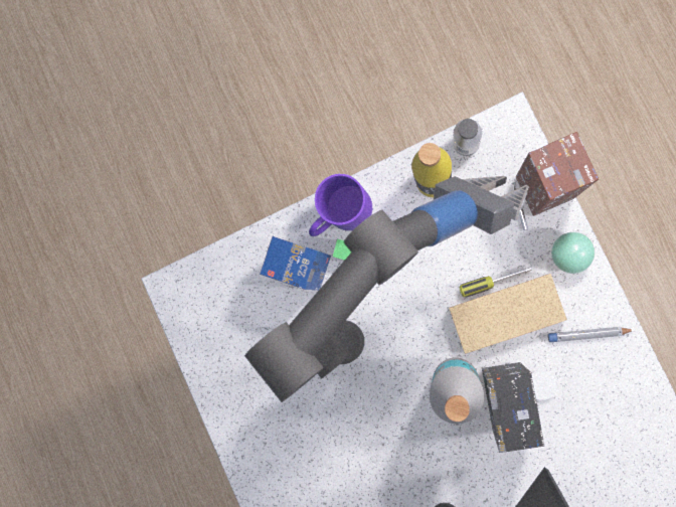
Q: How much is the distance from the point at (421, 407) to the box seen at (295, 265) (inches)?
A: 12.8 in.
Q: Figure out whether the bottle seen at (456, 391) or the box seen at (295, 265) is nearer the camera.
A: The bottle.
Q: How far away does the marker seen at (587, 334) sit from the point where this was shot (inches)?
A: 45.0 in.
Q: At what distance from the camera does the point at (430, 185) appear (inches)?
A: 42.3 in.
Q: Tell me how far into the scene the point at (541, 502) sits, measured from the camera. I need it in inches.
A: 37.7 in.
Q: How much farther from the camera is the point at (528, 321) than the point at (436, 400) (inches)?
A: 5.9 in.
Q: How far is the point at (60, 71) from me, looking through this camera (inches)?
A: 87.6 in.
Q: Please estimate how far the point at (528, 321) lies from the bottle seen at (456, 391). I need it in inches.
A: 10.2 in.
